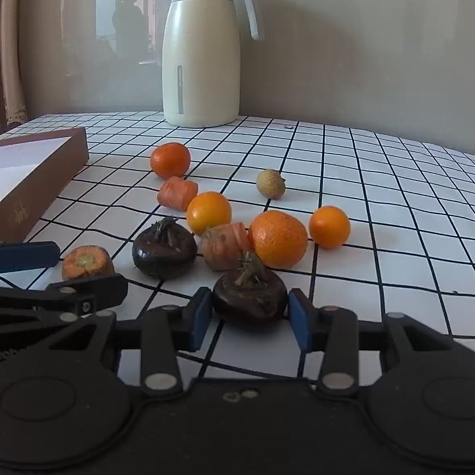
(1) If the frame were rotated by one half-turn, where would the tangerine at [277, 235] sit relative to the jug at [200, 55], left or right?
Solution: left
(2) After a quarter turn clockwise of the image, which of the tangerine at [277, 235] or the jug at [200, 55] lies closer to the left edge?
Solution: the tangerine
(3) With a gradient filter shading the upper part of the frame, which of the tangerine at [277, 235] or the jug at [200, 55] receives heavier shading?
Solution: the jug
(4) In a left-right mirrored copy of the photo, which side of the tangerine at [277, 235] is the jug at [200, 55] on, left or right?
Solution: right
